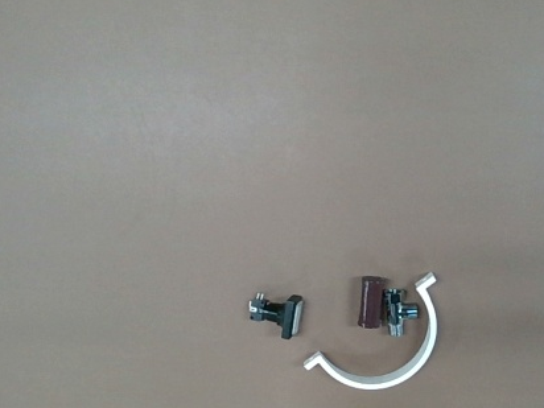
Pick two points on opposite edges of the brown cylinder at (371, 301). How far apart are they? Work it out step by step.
True size ≈ 6.5 cm
Edge pixels: (369, 328), (374, 275)
Apparent size = √((374 - 369)² + (328 - 275)²) = 53 px
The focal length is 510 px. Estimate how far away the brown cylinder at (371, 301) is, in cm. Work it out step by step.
Distance from the camera = focal length · true size / apparent size = 510 · 6.5 / 53 = 62.5 cm
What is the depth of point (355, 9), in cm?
58.7
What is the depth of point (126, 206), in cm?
64.3
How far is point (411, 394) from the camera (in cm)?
67.1
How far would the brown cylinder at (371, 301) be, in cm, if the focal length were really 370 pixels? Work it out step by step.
Distance from the camera = focal length · true size / apparent size = 370 · 6.5 / 53 = 45.4 cm
